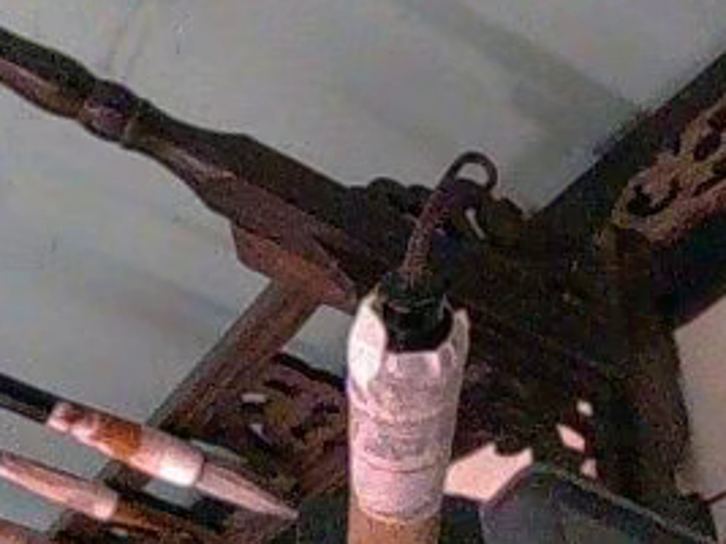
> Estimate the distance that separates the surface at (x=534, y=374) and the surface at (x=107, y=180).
224 mm.
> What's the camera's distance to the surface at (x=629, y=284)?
295 mm.
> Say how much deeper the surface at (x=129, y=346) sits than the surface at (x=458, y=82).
147 mm.
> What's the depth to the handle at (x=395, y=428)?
141 mm.
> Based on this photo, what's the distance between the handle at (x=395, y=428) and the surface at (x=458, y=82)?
239 mm.
